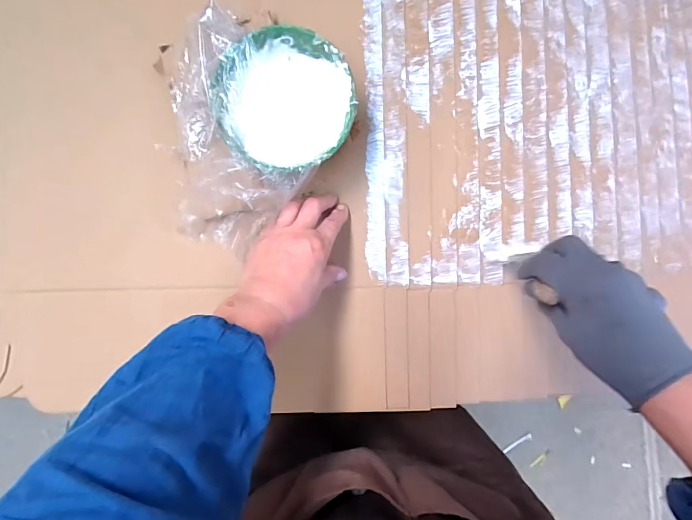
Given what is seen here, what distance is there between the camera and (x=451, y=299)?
480mm

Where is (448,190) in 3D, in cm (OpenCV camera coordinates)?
(11.5, -7.8, 47.6)

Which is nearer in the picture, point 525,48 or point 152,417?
point 152,417

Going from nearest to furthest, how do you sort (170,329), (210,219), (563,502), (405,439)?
(170,329) < (210,219) < (405,439) < (563,502)

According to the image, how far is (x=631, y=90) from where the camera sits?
1.680ft

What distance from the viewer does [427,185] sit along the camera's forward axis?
474mm

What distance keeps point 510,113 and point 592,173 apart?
12.2cm

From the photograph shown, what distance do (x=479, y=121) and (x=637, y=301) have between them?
0.851 ft

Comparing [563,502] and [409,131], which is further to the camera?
[563,502]

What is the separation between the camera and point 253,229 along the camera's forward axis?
456mm

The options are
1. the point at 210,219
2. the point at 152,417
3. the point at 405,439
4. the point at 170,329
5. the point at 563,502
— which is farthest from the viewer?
the point at 563,502

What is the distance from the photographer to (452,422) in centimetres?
65.7

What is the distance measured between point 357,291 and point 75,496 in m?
0.304

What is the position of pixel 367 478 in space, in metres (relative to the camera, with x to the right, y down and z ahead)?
(0.021, 0.208, 0.405)

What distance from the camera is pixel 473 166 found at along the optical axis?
1.575 ft

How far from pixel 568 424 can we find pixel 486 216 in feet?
3.845

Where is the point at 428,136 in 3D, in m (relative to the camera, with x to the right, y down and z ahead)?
(0.092, -0.139, 0.477)

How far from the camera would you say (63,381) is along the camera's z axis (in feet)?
1.639

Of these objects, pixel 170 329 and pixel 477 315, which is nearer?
pixel 170 329

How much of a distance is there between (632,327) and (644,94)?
1.168 ft

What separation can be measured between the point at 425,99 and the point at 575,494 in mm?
1439

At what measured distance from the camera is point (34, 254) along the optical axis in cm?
49.1

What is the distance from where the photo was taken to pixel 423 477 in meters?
0.440
